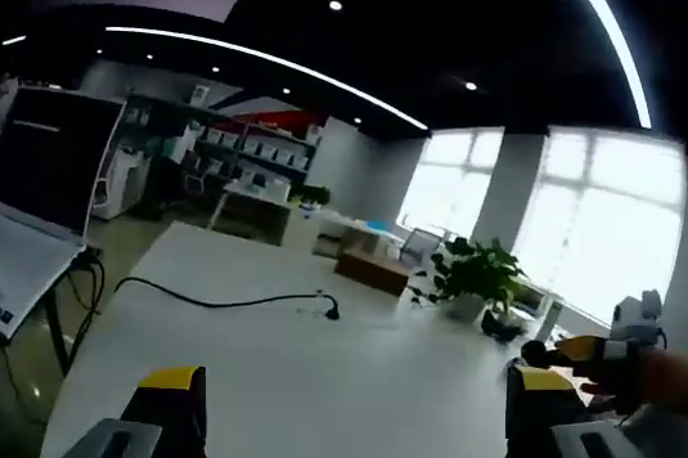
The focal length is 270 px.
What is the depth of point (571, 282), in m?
2.01
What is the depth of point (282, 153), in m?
5.09
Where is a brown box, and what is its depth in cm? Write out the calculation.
Position in the image: (383, 274)
Endpoints: (339, 259), (407, 282)
Size in pixels = √((407 − 339)² + (282 − 259)²) = 72 px
Physical size ≈ 29.5 cm
Depth = focal length × physical size / size in pixels = 270 × 29.5 / 72 = 110.6 cm
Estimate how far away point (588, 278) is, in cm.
186.7
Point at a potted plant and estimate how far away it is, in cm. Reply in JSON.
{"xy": [475, 278], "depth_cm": 105.0}
